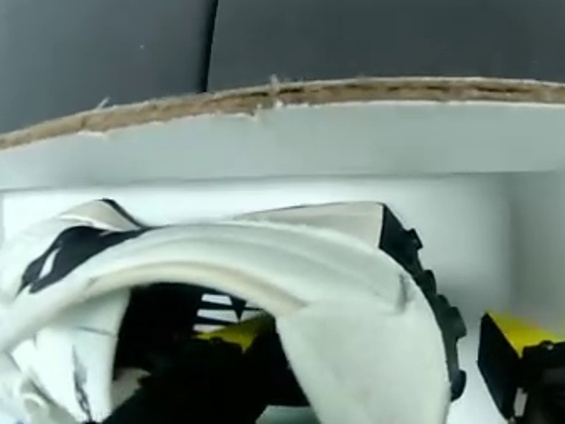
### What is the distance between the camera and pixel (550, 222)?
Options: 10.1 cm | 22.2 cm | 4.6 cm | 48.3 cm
10.1 cm

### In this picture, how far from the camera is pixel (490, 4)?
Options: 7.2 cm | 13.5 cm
13.5 cm

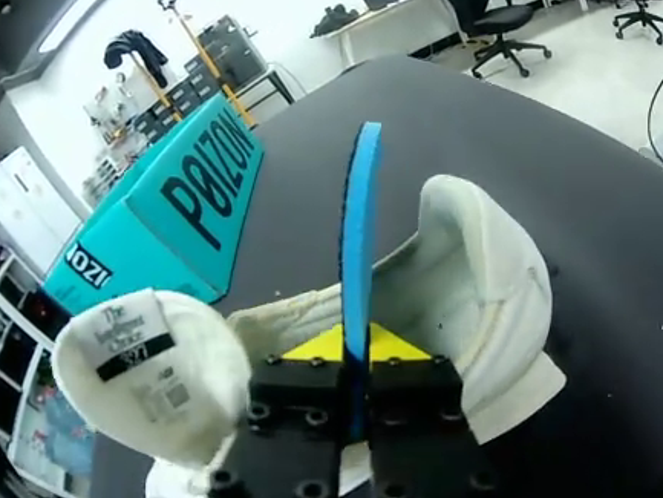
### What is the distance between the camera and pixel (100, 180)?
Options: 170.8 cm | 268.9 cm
268.9 cm

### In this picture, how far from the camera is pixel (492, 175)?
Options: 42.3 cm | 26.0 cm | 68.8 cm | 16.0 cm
26.0 cm

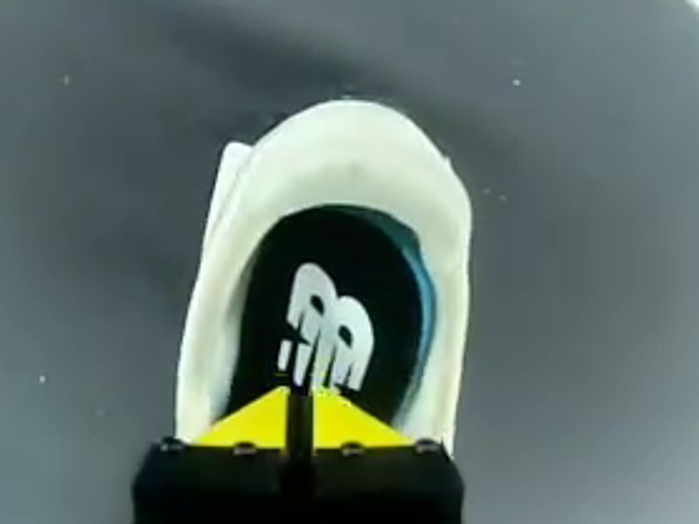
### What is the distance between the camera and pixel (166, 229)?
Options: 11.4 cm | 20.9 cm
20.9 cm

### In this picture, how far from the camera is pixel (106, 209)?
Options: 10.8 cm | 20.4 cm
20.4 cm

